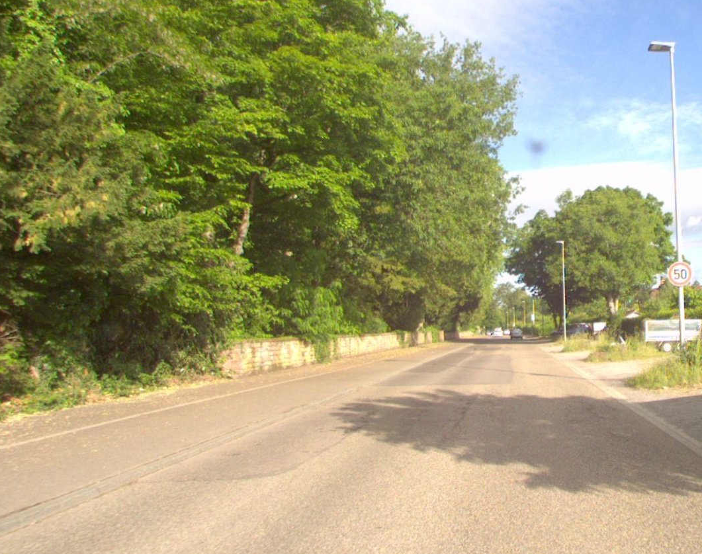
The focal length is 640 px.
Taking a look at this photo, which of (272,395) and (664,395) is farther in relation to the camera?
(272,395)

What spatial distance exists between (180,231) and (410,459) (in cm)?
802

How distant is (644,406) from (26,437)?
8713 millimetres

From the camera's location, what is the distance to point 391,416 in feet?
32.8

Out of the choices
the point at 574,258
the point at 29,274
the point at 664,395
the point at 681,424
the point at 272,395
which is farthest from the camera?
the point at 574,258

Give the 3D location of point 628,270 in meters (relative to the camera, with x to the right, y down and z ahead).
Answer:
(22.83, -0.75, 49.21)

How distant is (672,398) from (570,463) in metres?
5.75

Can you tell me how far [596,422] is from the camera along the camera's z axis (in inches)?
331

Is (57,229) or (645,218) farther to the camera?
(645,218)

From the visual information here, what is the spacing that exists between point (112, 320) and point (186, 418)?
10.9 m

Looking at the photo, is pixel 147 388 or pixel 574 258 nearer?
pixel 147 388

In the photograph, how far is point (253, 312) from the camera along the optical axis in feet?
82.7

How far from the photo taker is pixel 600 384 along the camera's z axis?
14.2m

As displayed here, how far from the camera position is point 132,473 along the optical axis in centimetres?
674

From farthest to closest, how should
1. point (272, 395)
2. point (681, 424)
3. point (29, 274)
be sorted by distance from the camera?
point (29, 274) → point (272, 395) → point (681, 424)

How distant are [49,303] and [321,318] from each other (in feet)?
49.2

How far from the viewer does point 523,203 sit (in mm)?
42708

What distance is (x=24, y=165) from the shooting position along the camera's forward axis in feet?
35.8

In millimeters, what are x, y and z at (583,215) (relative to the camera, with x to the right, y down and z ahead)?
(19263, -5125, 50728)

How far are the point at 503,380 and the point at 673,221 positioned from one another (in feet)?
166

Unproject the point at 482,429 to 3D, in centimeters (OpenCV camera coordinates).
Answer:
(174, 198, 818)

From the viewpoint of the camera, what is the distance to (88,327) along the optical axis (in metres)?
16.2

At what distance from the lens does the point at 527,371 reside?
19.2 meters
